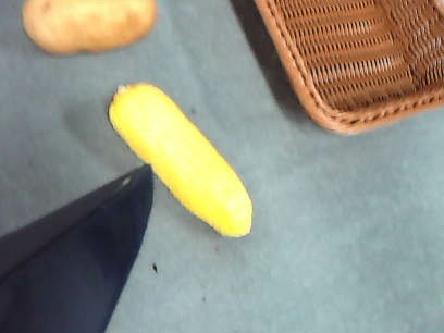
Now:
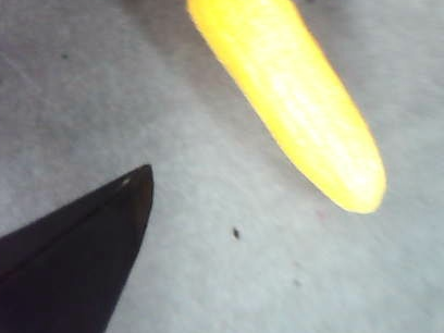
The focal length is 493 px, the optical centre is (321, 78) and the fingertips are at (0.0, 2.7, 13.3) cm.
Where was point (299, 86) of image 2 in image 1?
[184, 147]
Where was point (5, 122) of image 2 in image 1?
out of view
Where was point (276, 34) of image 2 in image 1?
[167, 118]
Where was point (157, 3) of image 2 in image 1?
[90, 126]
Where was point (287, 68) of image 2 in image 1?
[175, 137]
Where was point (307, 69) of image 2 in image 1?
[188, 137]
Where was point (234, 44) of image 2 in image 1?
[139, 129]
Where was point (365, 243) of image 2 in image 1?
[252, 264]
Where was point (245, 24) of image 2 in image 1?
[145, 115]
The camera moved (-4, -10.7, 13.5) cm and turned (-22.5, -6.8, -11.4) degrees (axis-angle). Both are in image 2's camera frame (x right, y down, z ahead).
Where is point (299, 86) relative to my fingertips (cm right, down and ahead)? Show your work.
In image 1: (184, 147)
Lens distortion: small
Without the rotation = (184, 147) rotated by (22.5, 6.8, 11.4) degrees = (251, -71)
Shift in y = -71 - 86 = -157 px
Pixels from centre = -71 - 78 = -149 px
Depth = (focal length × move down - pixels from centre × move ahead) / shift = (493 × (-10.7) - (-149) × 13.5) / (-157) = (-5275.1 - (-2011.5)) / (-157) = -3263.6 / (-157) = 20.8 cm
Right of the camera = (x - centre x) × depth / focal length = (299 - 321) × 20.8 / 493 = -0.9 cm
Down from the camera = (y - centre y) × depth / focal length = (86 - 78) × 20.8 / 493 = 0.3 cm
Offset = (right, down, depth) - fingertips = (-0.9, 0.3, 20.8) - (0.0, 2.7, 13.3) = (-0.9, -2.4, 7.5) cm
Between the fingers? no
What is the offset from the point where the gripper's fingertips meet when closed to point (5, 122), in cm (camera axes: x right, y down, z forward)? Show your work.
In image 1: out of view, so can't triangulate
Estimated depth ≈ 21.1 cm
Right of the camera = (x - centre x) × depth / focal length = (5 - 321) × 21.1 / 493 = -13.5 cm
Down from the camera = (y - centre y) × depth / focal length = (122 - 78) × 21.1 / 493 = 1.9 cm
Offset = (right, down, depth) - fingertips = (-13.5, 1.9, 21.1) - (0.0, 2.7, 13.3) = (-13.5, -0.8, 7.8) cm
Between the fingers? no
